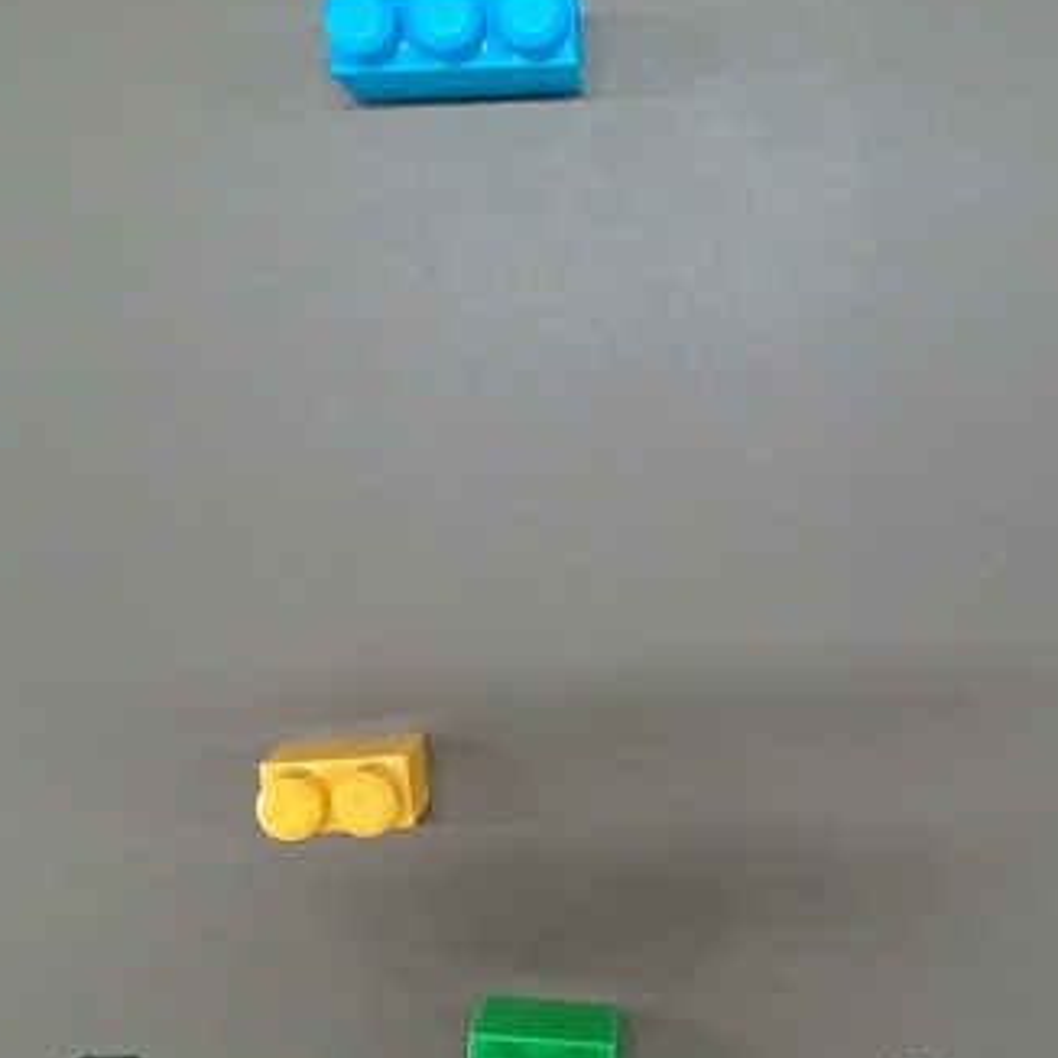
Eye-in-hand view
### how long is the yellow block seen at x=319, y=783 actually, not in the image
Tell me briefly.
The actual length of the yellow block seen at x=319, y=783 is close to 68mm.

